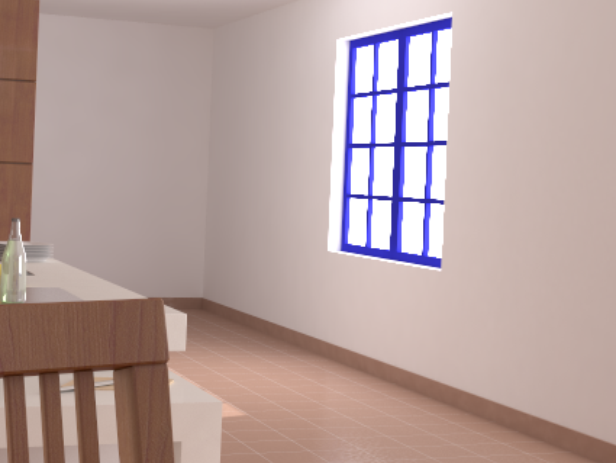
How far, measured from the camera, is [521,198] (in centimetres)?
631

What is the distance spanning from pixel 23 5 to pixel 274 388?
8.30 ft

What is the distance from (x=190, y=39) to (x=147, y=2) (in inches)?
59.5

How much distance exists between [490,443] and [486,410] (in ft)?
2.09

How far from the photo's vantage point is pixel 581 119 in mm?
5815

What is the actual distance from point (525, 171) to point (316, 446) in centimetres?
170

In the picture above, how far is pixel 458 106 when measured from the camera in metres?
6.96

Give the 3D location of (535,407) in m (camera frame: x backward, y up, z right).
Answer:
(-6.14, -0.84, 1.09)

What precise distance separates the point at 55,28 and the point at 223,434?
598 cm

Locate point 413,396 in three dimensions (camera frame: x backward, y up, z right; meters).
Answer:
(-7.17, -0.92, 0.59)

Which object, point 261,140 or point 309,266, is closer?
point 309,266

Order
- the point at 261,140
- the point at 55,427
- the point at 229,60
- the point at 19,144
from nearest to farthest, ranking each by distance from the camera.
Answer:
the point at 55,427, the point at 19,144, the point at 261,140, the point at 229,60

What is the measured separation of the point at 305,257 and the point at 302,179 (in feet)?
1.86

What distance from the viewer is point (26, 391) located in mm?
3070

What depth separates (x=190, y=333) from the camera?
9704 mm

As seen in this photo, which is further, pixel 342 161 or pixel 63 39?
pixel 63 39

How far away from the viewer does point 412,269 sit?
746 cm

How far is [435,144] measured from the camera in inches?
293

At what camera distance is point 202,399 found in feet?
9.99

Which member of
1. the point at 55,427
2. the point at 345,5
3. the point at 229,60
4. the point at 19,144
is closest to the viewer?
the point at 55,427

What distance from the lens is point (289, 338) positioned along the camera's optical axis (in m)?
9.36

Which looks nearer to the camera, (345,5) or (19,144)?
(19,144)

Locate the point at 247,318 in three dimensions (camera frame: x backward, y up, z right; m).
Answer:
(-10.29, -0.69, -0.48)
